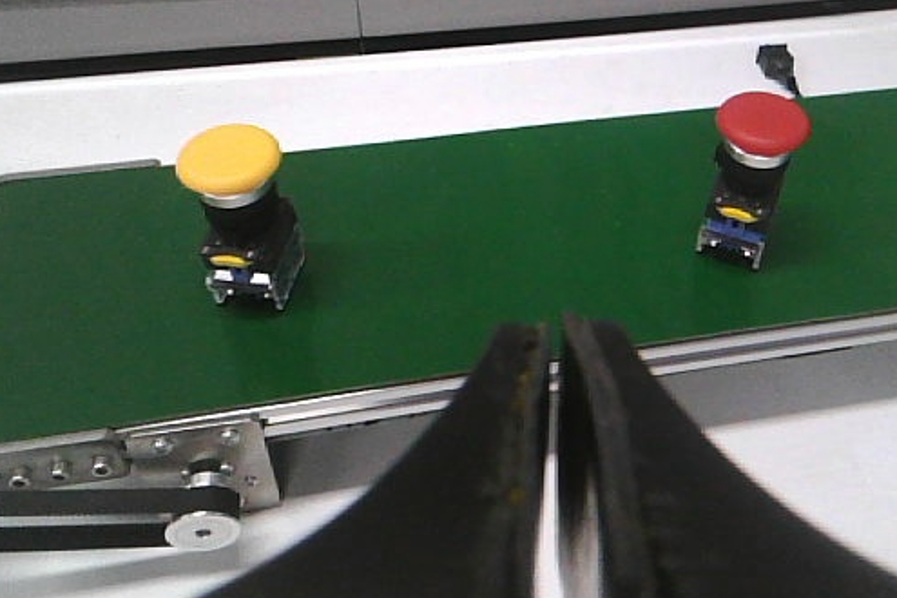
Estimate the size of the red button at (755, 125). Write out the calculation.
Actual span ≈ 3.7 cm
Edge pixels: (718, 125), (810, 125)
Span in the image = 810 - 718 = 92 px
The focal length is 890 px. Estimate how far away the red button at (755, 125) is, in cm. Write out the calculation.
Distance = focal length * actual span / span in the image = 890 * 3.7 / 92 = 35.8 cm
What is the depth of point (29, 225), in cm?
41.1
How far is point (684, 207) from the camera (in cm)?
43.3
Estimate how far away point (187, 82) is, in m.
0.603
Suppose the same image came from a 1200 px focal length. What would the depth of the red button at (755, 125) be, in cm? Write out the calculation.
Distance = focal length * actual span / span in the image = 1200 * 3.7 / 92 = 48.3 cm
